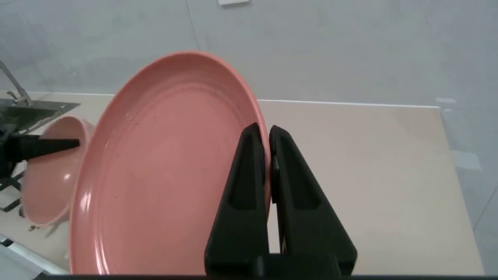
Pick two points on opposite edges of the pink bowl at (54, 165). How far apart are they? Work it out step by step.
Actual size ~ 14.5 cm
Edges: (38, 224), (68, 117)
Apparent size = sqrt((68 - 38)**2 + (224 - 117)**2) = 111 px
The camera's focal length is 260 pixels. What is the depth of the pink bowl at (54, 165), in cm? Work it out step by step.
Distance from the camera = focal length * actual size / apparent size = 260 * 14.5 / 111 = 34.0 cm
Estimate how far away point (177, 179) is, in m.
0.162
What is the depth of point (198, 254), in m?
0.140
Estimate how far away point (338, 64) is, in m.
0.618
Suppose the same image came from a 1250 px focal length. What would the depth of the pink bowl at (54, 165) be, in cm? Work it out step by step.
Distance from the camera = focal length * actual size / apparent size = 1250 * 14.5 / 111 = 163.3 cm
